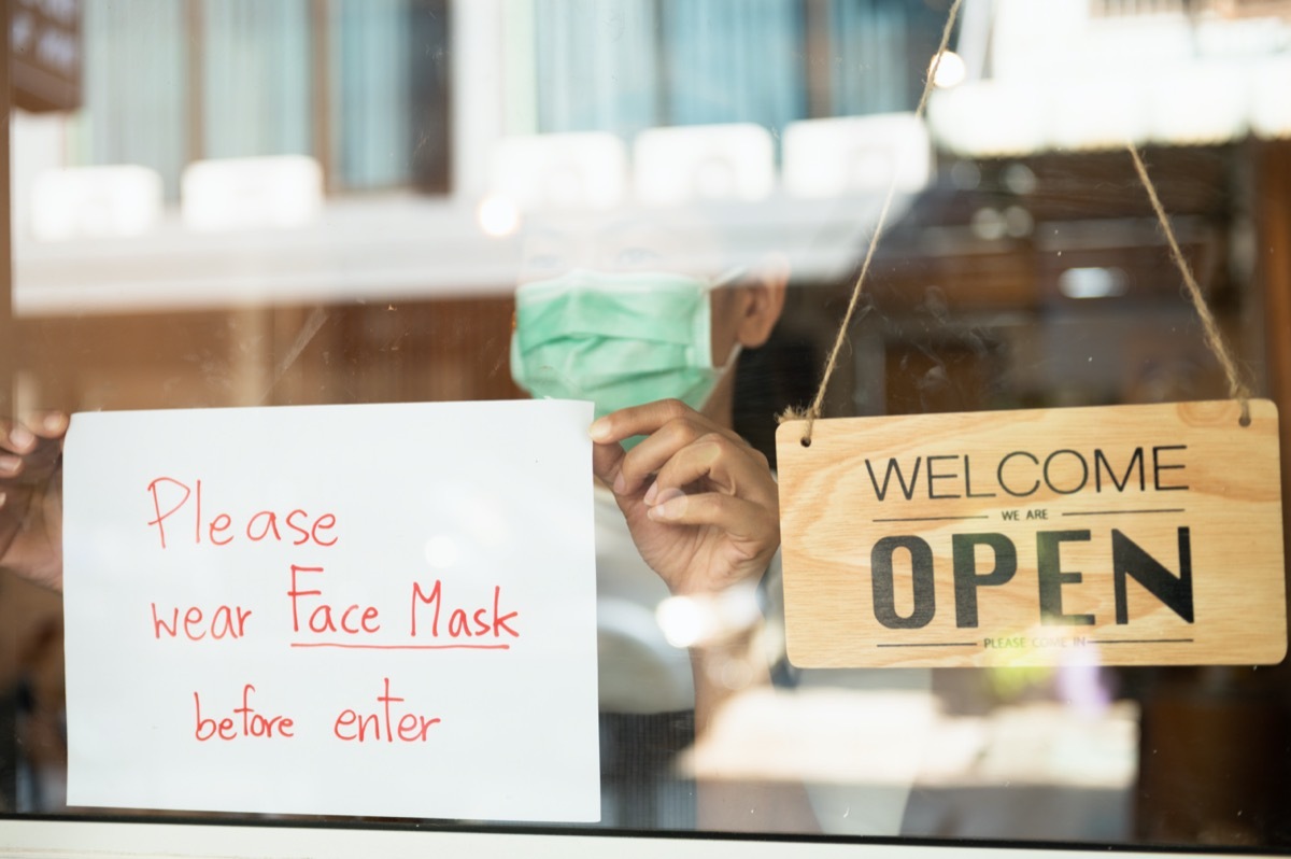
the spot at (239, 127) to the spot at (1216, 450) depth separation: 13.2 centimetres
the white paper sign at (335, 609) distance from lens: 88.6 centimetres
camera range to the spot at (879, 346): 86.1 centimetres
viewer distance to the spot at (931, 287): 86.1 centimetres
